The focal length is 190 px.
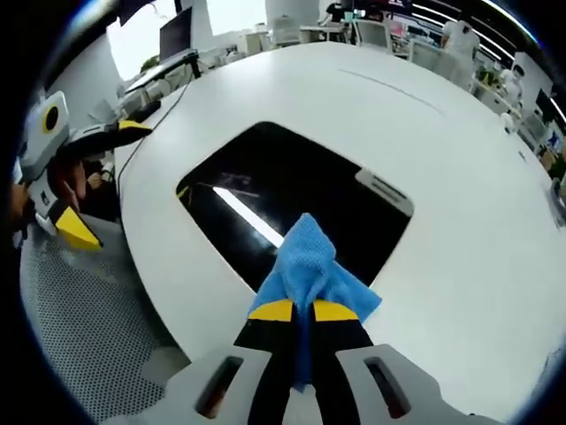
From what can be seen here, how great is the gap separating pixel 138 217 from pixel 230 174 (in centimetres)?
14.7

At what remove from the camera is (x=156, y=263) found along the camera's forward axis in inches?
6.11

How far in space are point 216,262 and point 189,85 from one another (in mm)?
636

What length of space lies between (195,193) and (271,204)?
0.09 meters

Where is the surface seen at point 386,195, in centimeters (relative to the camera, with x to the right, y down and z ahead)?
(9.2, -2.0, 17.1)

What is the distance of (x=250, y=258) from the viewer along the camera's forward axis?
14.9cm

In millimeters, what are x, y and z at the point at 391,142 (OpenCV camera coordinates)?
(133, -99, 217)

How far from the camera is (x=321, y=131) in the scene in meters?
0.23

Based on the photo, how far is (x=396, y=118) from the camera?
25.1 cm

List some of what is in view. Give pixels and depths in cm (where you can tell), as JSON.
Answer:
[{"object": "single blue cleaning cloth", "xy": [309, 266], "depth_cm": 11.2}, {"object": "white counter", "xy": [460, 177]}]

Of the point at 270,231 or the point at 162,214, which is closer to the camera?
the point at 270,231

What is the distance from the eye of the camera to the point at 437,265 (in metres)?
0.14

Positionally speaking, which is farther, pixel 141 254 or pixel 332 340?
pixel 141 254

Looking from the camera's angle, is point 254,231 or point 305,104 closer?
point 254,231

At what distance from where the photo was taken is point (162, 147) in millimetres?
259

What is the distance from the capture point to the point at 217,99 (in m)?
0.33

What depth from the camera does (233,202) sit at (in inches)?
7.03

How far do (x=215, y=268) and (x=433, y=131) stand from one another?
0.38 metres
